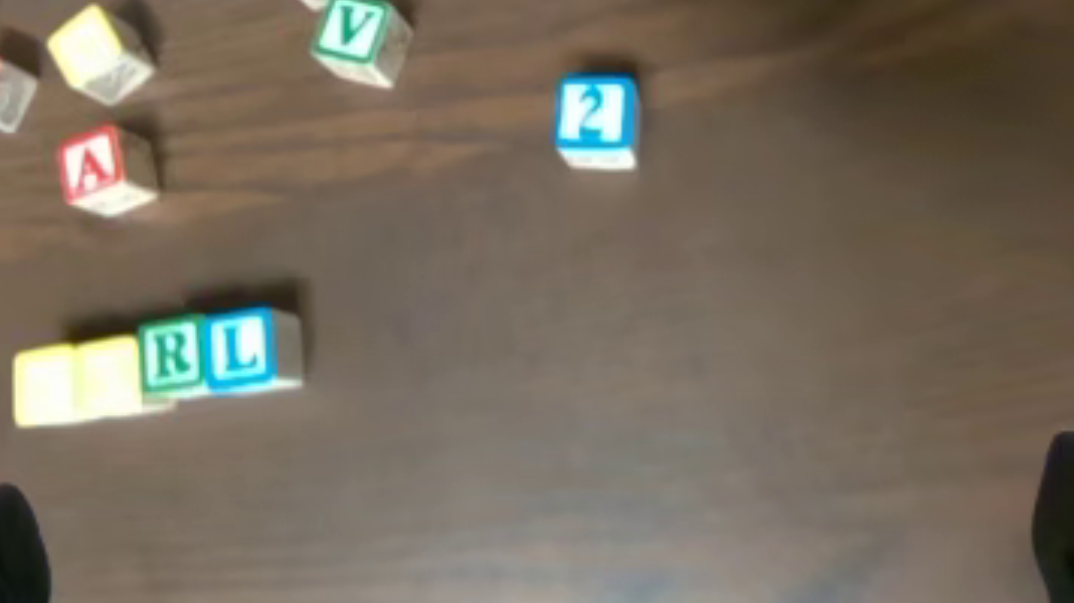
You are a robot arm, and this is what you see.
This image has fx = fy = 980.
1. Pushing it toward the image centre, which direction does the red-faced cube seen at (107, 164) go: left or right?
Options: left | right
right
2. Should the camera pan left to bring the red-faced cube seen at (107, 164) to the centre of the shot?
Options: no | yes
yes
